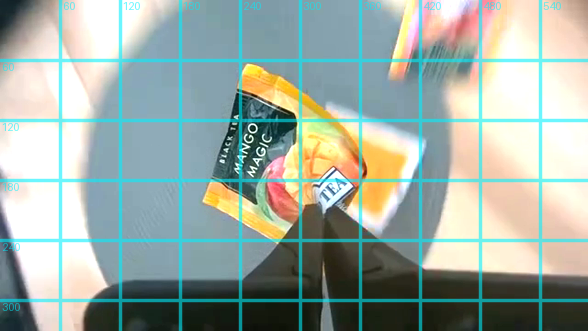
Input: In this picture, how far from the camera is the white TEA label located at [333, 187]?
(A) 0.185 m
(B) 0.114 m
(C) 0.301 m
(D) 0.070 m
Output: B
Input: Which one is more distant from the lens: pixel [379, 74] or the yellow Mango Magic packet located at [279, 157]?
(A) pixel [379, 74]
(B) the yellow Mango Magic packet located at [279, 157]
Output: A
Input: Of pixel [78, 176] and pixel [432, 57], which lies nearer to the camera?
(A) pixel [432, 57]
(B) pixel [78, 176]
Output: A
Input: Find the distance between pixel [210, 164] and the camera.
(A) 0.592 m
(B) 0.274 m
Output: B
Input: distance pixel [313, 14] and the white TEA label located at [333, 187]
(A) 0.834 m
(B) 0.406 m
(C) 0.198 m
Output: C
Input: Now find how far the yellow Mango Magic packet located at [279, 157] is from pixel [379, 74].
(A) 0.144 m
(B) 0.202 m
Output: A
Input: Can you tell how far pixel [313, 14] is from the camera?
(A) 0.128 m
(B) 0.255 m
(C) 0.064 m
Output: B
